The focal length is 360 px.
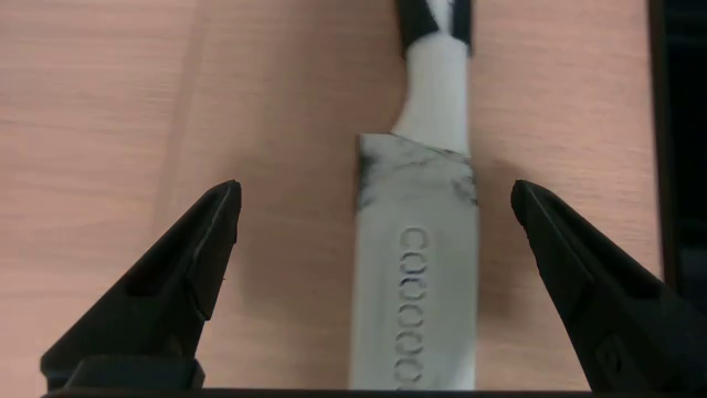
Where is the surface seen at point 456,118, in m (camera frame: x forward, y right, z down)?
(0.151, 0.044, -0.033)

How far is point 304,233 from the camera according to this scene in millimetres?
163

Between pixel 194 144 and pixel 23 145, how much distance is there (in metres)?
0.087

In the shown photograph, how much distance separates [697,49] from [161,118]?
0.254 m

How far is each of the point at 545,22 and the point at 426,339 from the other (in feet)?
0.543

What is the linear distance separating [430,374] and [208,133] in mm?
146

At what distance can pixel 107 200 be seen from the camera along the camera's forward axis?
0.172m

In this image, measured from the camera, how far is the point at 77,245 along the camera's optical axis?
167mm

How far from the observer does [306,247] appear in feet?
0.529

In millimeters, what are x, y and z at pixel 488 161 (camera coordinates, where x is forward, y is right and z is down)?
(165, 63, -17)

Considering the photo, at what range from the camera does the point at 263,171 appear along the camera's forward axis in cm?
17.1

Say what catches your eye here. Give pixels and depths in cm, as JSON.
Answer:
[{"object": "blade", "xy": [418, 287], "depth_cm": 13.0}, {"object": "handle", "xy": [439, 28], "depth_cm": 15.4}]

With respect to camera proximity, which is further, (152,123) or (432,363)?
(152,123)

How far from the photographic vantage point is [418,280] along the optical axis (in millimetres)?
130

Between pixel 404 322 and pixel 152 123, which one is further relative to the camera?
pixel 152 123

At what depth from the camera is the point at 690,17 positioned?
6.46 inches

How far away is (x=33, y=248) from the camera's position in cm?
16.7
